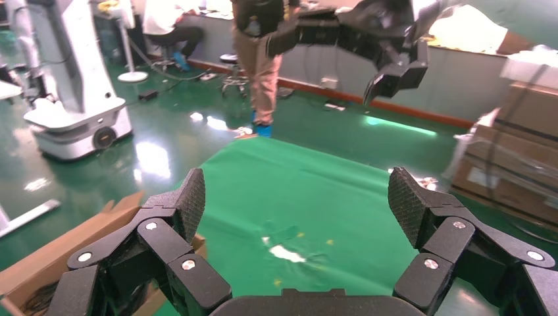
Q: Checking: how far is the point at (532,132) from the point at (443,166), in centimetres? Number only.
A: 81
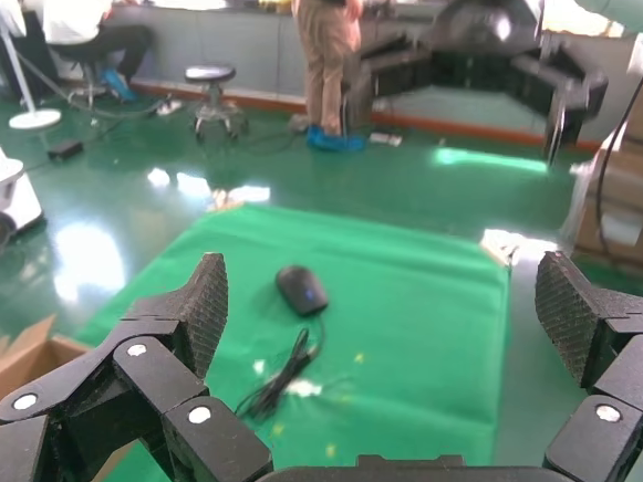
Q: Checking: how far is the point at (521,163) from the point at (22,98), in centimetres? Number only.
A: 371
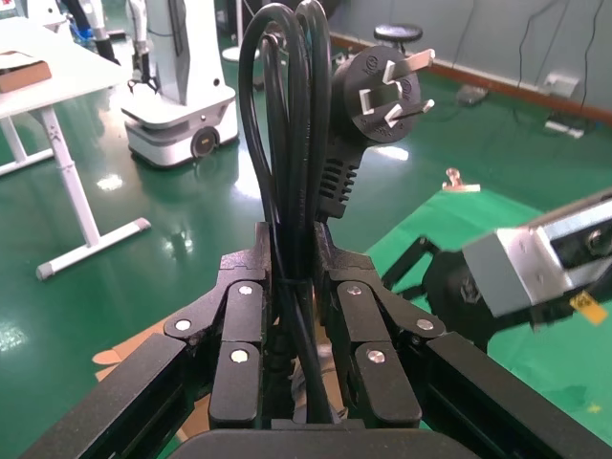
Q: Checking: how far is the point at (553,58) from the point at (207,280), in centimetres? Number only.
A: 260
